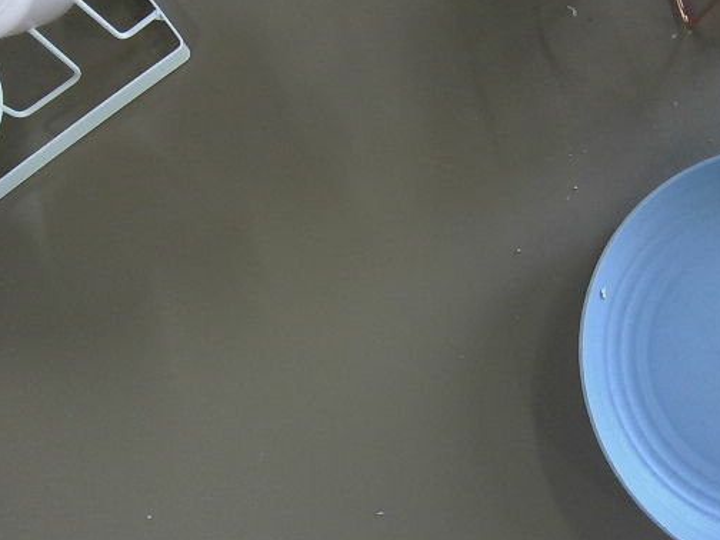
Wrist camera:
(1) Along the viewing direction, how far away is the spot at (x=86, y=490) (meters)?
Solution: The depth is 0.37 m.
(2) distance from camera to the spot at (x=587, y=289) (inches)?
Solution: 14 in.
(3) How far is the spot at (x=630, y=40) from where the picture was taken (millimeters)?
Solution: The spot at (x=630, y=40) sits about 382 mm away.
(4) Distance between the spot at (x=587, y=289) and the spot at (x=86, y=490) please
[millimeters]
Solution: Close to 296 mm.
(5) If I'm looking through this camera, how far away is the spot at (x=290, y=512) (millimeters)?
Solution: 359 mm or so.
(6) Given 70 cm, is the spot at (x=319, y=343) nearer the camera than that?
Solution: Yes.
